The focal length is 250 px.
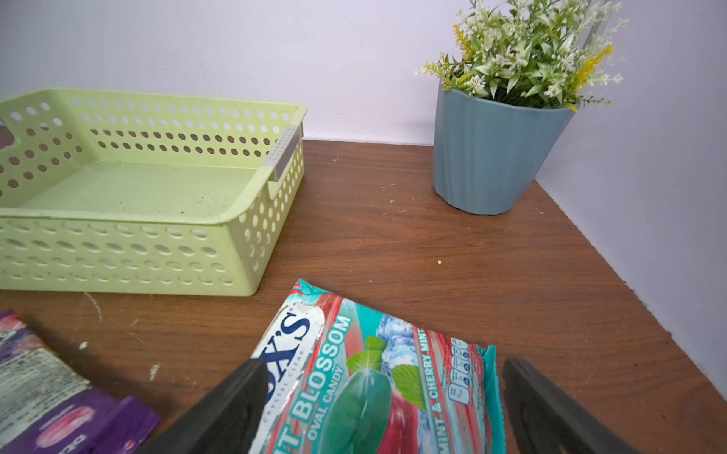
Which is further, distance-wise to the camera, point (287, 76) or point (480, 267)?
point (287, 76)

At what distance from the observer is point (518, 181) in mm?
275

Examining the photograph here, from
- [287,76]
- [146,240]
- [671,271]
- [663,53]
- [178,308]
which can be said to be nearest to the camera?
[146,240]

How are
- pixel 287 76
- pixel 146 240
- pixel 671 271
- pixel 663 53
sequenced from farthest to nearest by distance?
pixel 287 76 → pixel 663 53 → pixel 671 271 → pixel 146 240

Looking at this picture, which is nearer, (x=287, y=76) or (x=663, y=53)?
(x=663, y=53)

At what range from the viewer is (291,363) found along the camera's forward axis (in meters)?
0.160

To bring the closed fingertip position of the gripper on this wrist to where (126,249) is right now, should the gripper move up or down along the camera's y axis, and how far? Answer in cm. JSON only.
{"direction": "up", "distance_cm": 3.7}

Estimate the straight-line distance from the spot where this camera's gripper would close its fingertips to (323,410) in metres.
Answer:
0.070

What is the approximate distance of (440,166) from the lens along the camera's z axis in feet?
1.000

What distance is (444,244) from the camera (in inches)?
10.89

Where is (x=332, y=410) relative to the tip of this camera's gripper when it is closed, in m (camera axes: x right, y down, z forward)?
(-0.022, 0.044, 0.047)

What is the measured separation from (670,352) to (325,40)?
0.498 m

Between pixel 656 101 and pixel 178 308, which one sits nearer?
pixel 178 308

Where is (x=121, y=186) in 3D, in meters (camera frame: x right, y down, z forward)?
(-0.307, -0.048, 0.312)

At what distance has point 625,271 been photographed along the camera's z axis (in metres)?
0.279

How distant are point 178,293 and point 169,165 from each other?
223 millimetres

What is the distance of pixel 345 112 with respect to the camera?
1.427 feet

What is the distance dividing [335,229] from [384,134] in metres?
0.243

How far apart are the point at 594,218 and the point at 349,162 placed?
34.4 centimetres

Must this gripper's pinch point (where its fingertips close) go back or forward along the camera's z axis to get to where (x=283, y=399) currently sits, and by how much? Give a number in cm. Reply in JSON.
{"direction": "forward", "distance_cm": 5.0}

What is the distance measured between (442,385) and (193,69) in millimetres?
512

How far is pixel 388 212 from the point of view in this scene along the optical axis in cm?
31.1

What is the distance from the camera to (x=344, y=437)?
0.436ft

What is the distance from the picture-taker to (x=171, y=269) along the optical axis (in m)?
0.188

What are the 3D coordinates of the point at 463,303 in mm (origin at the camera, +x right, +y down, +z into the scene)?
(81, 61, 223)

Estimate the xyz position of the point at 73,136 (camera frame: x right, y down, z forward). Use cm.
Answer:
(-36.6, -10.5, 31.3)

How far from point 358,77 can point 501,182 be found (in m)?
0.275
